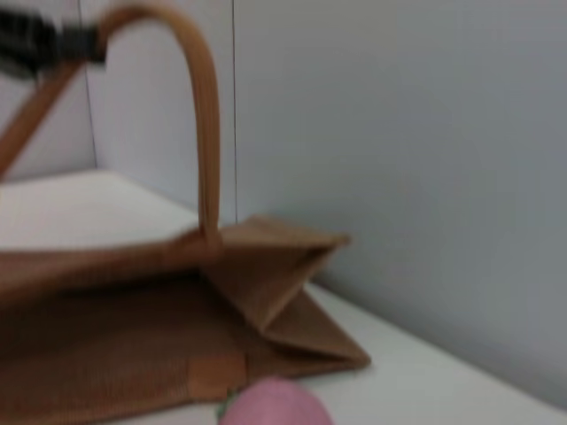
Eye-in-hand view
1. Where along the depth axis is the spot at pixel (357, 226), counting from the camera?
Approximately 0.468 m.
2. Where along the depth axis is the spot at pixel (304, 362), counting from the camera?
Approximately 0.353 m.
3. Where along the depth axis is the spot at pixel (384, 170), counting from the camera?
Approximately 0.431 m.
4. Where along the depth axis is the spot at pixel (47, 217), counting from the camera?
Approximately 0.643 m.
